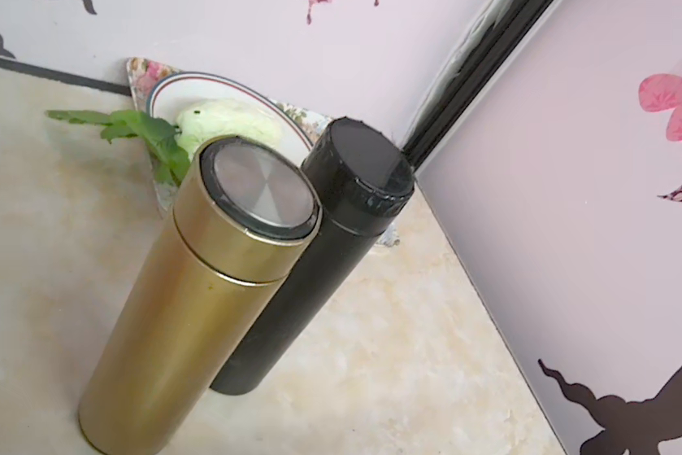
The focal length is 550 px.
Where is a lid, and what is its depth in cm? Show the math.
Position in the image: (356, 167)
Opposite edges: (316, 145), (400, 210)
Span in the image = √((400 − 316)² + (210 − 145)²) = 106 px
Actual span ≈ 5.8 cm
Depth = focal length × actual span ÷ span in the image = 550 × 5.8 ÷ 106 = 30.1 cm
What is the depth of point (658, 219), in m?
0.66
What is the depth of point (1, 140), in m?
0.44
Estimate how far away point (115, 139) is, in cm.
51.1
